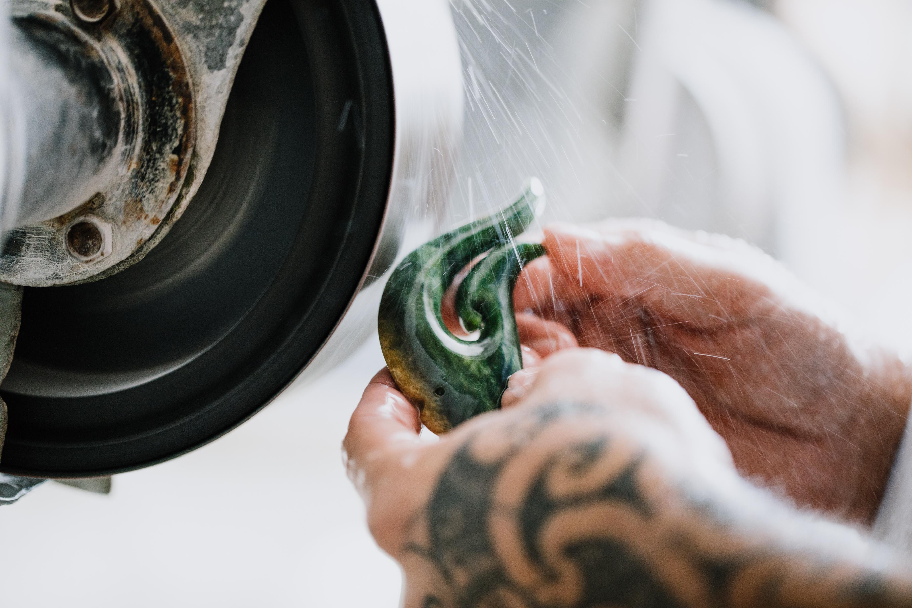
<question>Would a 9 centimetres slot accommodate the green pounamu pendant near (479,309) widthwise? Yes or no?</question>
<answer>Yes</answer>
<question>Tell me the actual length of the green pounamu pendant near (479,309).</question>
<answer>Around 8.0 centimetres, longest side.</answer>
